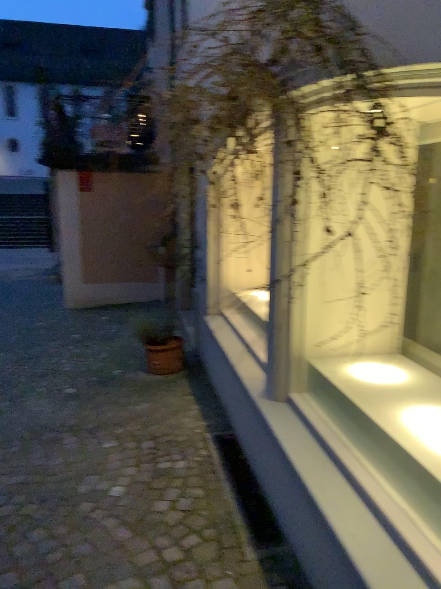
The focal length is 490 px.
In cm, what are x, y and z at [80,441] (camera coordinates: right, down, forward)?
(-88, 97, 307)

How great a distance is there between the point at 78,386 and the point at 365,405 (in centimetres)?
298

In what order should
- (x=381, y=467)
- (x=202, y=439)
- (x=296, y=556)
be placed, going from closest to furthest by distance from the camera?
(x=381, y=467) → (x=296, y=556) → (x=202, y=439)

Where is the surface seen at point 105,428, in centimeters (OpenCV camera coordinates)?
(-76, 93, 326)

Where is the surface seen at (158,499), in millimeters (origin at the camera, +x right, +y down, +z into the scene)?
(-295, 1020, 2359)

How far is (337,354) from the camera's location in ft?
7.62

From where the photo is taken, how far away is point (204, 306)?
3982mm

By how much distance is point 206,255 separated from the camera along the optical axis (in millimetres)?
3830

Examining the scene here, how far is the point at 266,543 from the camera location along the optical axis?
6.59 feet

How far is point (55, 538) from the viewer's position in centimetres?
213

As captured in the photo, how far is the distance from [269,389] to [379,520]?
0.97 metres

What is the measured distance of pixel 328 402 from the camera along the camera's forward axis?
77.6 inches

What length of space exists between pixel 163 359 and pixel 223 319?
38.6 inches

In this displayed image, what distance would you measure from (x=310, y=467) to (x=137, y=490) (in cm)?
107

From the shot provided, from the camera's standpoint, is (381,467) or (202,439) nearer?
(381,467)

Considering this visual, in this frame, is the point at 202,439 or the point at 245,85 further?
the point at 202,439

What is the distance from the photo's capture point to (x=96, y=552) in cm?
203

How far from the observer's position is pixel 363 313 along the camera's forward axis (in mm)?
2338

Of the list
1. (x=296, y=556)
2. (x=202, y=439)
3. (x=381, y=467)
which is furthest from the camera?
(x=202, y=439)

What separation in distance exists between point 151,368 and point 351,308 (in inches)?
94.8

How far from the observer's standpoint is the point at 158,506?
90.7 inches

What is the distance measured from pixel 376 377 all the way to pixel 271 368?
0.49 metres
